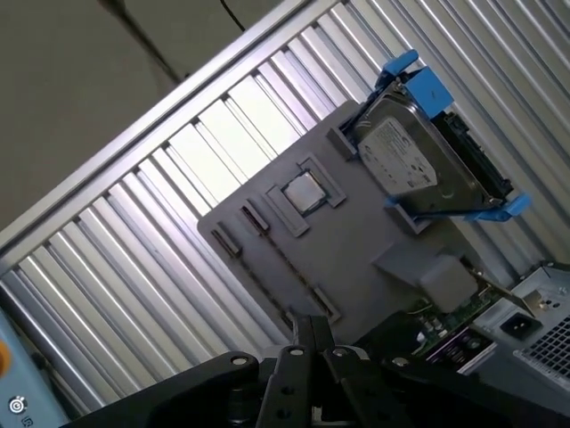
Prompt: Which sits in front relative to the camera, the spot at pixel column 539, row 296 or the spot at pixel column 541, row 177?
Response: The spot at pixel column 539, row 296.

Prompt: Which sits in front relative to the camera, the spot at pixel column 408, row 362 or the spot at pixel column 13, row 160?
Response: The spot at pixel column 408, row 362.

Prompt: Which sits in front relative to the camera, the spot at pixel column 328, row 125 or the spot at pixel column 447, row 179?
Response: The spot at pixel column 447, row 179.

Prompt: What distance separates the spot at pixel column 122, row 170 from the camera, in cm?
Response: Approximately 35.9cm.

